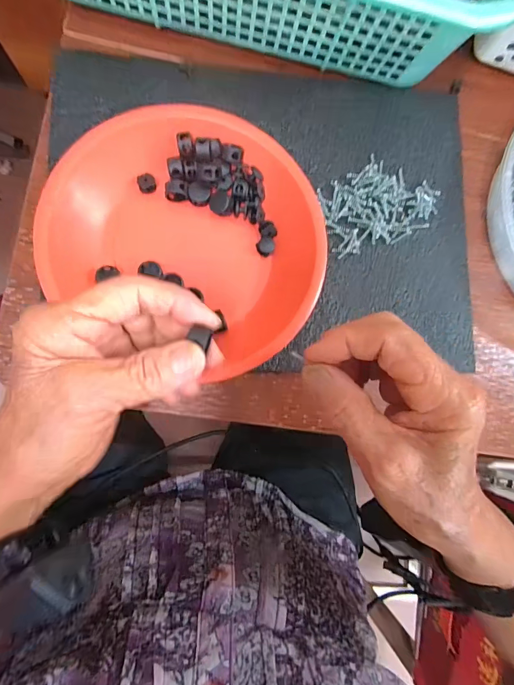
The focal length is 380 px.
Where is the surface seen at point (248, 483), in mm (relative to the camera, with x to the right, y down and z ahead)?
(-9, 151, 413)

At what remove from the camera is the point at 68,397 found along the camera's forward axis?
160mm

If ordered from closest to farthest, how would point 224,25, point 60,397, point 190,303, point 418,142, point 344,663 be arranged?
point 60,397 < point 190,303 < point 344,663 < point 224,25 < point 418,142

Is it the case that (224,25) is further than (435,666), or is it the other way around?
(435,666)

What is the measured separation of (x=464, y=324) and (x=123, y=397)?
0.279 m

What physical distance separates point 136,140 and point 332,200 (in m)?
0.157

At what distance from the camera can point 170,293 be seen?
7.29 inches

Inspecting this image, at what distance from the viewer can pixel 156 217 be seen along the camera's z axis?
29.6 centimetres

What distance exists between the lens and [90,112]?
0.958 ft

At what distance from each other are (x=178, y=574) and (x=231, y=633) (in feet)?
0.216

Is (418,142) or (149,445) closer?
(418,142)

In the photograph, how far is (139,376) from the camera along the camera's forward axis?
17.5 cm

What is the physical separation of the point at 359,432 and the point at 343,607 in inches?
8.63

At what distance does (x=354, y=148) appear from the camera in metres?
0.323

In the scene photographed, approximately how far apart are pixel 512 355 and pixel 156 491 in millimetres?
362

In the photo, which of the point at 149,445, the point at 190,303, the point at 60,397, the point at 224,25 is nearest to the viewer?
the point at 60,397

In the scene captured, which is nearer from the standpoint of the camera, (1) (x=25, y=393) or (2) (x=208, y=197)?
(1) (x=25, y=393)

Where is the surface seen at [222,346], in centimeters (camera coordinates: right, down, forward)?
(-2.5, 0.3, 27.9)

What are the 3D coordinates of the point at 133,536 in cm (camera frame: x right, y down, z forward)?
(-10.3, 16.2, 32.0)

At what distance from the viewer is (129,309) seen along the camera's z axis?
0.584ft

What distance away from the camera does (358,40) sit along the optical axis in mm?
290

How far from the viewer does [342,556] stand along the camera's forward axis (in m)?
0.408

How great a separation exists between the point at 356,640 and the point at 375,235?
323 millimetres
